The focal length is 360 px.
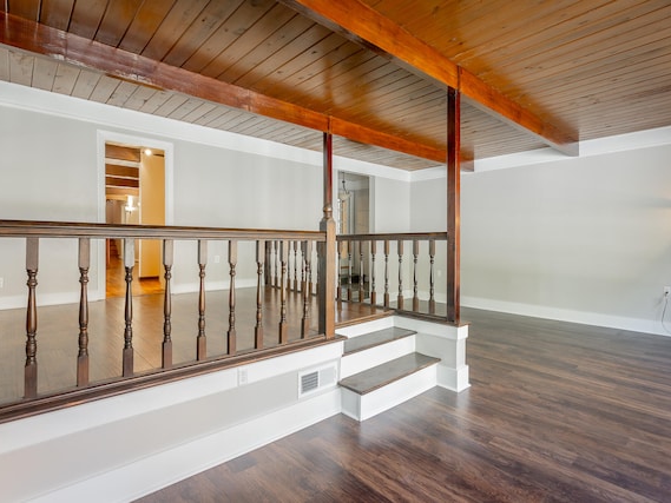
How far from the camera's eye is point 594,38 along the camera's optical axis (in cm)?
254

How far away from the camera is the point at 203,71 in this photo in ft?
10.2

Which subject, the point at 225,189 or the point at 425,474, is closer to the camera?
the point at 425,474

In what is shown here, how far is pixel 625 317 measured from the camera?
4.92 meters

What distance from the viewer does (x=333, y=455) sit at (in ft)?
7.16

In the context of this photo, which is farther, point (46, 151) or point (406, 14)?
point (46, 151)

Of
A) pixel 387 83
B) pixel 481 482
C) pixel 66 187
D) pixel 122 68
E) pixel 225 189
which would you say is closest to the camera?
pixel 481 482

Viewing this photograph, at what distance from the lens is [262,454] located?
221 centimetres

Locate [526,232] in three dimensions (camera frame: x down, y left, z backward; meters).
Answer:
(-0.30, -3.05, -5.83)

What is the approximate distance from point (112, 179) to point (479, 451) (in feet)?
29.9

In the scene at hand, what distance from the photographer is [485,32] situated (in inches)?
97.7

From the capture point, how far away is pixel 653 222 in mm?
4690

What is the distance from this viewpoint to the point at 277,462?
2.12m

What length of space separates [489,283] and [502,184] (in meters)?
1.68

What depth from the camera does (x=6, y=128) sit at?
3.67m

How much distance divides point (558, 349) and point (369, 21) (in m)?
3.85

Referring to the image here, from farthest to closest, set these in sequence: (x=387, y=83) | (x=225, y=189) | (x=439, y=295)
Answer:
(x=439, y=295) → (x=225, y=189) → (x=387, y=83)

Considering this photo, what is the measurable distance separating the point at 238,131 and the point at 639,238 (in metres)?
5.57

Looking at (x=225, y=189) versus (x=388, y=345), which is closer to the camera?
(x=388, y=345)

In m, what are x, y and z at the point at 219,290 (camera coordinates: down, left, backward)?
(0.57, 1.69, -5.29)

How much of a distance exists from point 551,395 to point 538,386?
0.51 ft

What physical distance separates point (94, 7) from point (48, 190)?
98.0 inches

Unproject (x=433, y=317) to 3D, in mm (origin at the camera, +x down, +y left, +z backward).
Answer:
(614, -910, -3388)
